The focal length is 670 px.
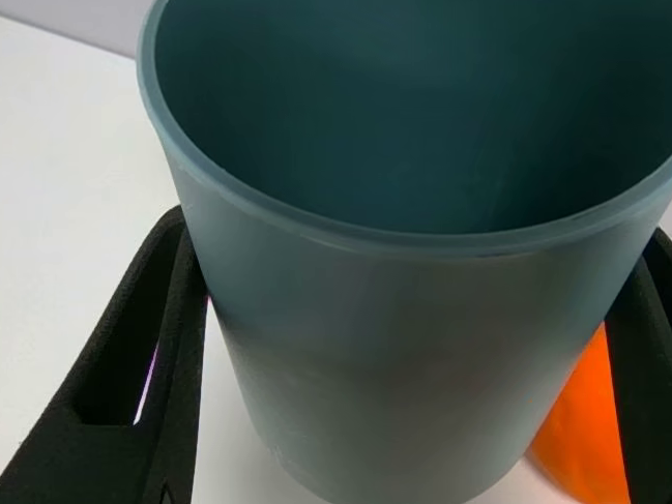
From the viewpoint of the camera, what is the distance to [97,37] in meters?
0.477

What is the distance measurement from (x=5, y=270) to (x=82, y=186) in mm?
68

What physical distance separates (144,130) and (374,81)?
32.6cm

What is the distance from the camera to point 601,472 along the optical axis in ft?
0.797

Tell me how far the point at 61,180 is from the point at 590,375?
31.5 cm

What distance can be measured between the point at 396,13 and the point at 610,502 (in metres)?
0.208

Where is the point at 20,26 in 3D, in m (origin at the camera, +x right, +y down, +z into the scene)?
(-0.239, -0.170, 0.505)

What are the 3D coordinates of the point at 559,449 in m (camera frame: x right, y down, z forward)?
(0.084, 0.074, 0.251)

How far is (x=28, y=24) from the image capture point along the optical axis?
0.503 metres

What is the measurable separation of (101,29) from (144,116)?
8.3 centimetres

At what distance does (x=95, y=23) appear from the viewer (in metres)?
0.466

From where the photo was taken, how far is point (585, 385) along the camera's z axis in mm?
241

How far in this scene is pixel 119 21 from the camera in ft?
1.484

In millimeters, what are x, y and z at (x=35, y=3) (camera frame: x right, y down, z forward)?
(-216, -178, 480)

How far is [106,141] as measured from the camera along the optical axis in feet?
1.392

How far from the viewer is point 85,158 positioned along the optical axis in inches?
16.28

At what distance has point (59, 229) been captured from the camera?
37.9 cm
